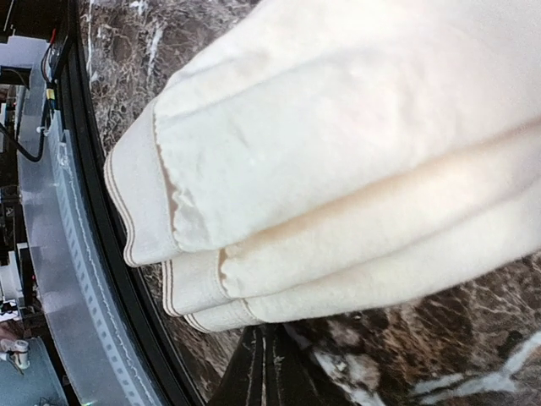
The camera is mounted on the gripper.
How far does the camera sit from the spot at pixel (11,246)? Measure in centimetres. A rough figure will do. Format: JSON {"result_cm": 68}
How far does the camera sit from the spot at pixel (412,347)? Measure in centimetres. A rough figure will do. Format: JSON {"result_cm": 7}
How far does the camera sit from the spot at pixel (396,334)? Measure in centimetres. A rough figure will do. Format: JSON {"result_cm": 7}
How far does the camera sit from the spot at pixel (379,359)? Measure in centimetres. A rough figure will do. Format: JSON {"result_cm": 7}
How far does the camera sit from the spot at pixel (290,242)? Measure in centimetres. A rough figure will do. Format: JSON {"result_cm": 6}
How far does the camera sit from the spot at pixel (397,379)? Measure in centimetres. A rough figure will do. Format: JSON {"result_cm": 7}
